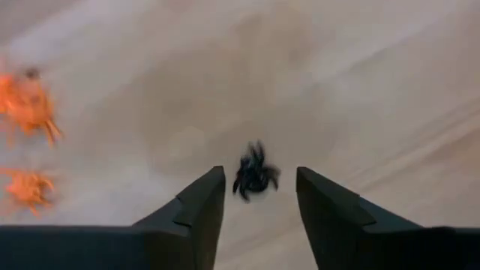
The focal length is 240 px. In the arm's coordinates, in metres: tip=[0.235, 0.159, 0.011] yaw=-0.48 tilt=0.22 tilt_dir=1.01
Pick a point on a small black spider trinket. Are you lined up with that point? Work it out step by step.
Small black spider trinket: pixel (254, 178)
Where the gripper would land: (260, 168)
Gap right in the picture ≈ -0.003 m
Gap up in the picture ≈ -0.006 m
Picture right, in the arm's axes = (cos(yaw), sin(yaw)) = (cos(-0.48), sin(-0.48)) = (0.887, -0.462)
Picture up, in the arm's axes = (-sin(yaw), cos(yaw)) = (0.462, 0.887)
Move = gap right × picture right + gap up × picture up = -0.003 × (0.887, -0.462) + (-0.006) × (0.462, 0.887) = (-0.005, -0.004) m
Target = tip + move = (0.235, 0.159) + (-0.005, -0.004) = (0.230, 0.155) m
Length of the move = √((-0.005)² + (-0.004)²) = 0.006 m
Lined up (within 0.02 m)? 0.006 < 0.02, so yes
